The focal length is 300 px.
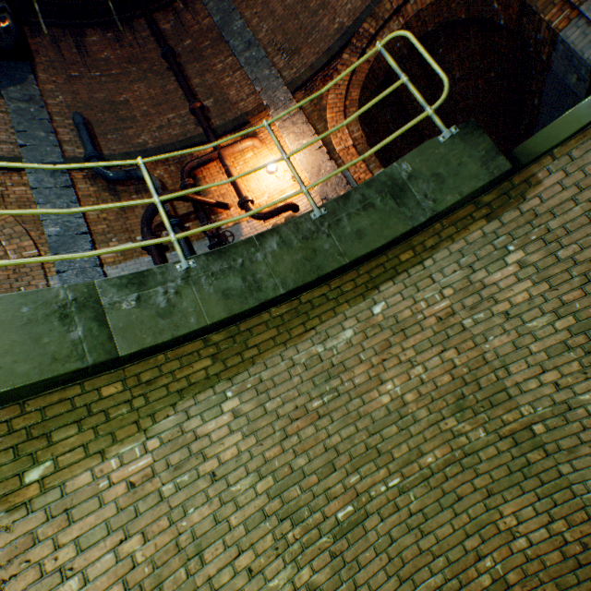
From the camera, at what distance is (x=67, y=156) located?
660 cm

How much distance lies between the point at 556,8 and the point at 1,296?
8317 millimetres

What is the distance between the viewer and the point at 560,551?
8.33ft

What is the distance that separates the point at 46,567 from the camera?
1835 millimetres

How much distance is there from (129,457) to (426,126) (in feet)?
43.8

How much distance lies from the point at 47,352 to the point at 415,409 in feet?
10.2

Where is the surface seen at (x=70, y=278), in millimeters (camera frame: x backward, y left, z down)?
(-5355, 4075, -310)

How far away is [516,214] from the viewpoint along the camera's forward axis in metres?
2.89

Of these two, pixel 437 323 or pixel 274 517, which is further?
pixel 437 323

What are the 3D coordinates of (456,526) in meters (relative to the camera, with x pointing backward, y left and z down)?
(-2.65, -1.44, 2.07)

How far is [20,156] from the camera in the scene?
20.1 ft

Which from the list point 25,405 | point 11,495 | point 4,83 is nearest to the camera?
point 11,495

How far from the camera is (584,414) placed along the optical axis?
2617mm

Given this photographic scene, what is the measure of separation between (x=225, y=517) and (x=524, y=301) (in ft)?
10.8

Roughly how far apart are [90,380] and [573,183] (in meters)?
4.53

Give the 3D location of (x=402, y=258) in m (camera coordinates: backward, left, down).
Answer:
(-3.21, -1.16, -0.41)

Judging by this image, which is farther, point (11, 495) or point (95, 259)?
point (95, 259)

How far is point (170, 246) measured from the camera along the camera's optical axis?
6.50 meters

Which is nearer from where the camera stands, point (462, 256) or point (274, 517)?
point (274, 517)

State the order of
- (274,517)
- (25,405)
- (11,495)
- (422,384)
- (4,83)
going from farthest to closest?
(4,83), (422,384), (274,517), (25,405), (11,495)

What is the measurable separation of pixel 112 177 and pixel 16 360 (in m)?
5.66

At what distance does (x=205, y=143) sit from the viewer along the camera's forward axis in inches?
294

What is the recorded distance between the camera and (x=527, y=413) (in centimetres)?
275
